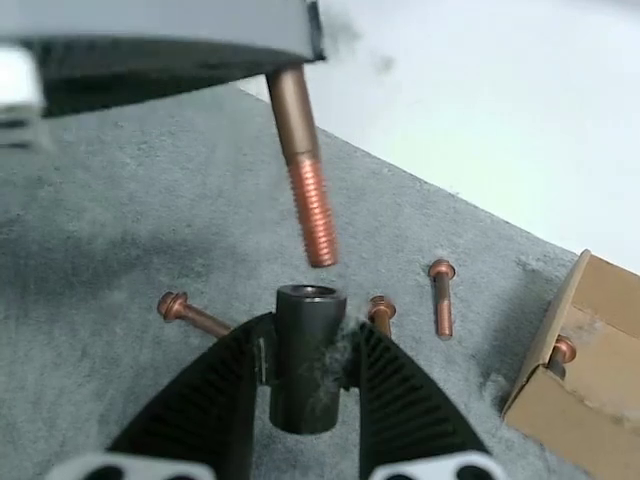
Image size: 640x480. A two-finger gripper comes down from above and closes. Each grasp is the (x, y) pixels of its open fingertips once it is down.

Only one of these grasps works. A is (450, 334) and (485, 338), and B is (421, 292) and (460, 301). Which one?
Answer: B

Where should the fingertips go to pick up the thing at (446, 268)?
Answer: [[419, 297], [463, 306]]

